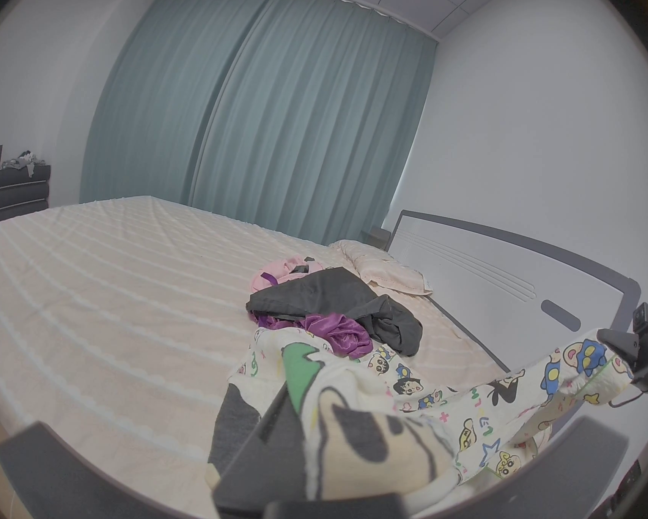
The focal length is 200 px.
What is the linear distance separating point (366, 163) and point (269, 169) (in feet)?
2.77

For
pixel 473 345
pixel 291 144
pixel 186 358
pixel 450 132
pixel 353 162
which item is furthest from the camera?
pixel 353 162

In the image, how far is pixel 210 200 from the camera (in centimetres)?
149.4

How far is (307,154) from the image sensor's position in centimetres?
151.9

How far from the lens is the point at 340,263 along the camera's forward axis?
3.466 ft

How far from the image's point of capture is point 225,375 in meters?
0.24

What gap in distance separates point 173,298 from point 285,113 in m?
1.64

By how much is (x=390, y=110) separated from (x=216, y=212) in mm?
1798

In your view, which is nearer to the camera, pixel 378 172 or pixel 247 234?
pixel 247 234

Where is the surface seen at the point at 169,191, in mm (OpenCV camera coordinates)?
(-1342, -608, 1378)

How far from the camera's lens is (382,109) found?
1.49 meters

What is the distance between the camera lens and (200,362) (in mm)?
247

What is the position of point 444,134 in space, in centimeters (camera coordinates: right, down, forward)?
(87.7, -90.2, 116.4)

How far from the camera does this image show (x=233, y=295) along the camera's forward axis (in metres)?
0.45

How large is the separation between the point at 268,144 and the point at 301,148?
10.72 inches

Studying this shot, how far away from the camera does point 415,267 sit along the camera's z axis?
1152 mm

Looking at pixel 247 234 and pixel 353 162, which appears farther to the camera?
pixel 353 162

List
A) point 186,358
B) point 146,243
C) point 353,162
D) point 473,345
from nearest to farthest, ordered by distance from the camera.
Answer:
point 186,358 < point 146,243 < point 473,345 < point 353,162

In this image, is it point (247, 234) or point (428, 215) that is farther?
point (428, 215)

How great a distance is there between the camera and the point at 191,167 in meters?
1.38

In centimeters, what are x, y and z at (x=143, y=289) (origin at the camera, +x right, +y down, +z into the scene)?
(-39.0, 6.1, 32.5)

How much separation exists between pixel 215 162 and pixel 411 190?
5.309ft

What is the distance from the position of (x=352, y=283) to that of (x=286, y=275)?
0.20 meters
